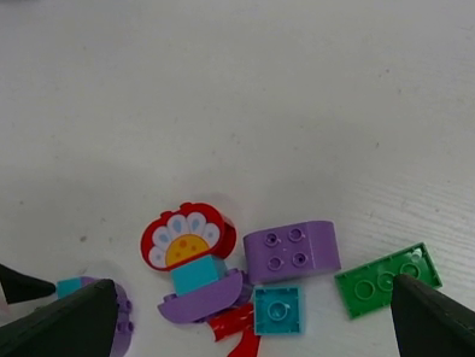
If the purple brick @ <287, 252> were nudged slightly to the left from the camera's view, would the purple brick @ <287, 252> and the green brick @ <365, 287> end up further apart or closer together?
further apart

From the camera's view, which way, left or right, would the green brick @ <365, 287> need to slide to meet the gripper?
left

